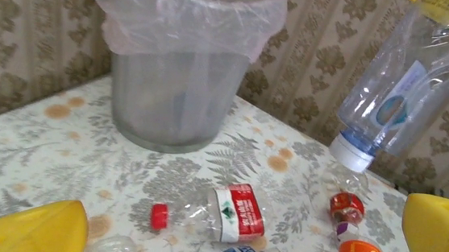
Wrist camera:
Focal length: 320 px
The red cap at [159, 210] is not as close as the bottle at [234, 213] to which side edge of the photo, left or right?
right
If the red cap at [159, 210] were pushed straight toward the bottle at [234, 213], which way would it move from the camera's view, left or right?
right
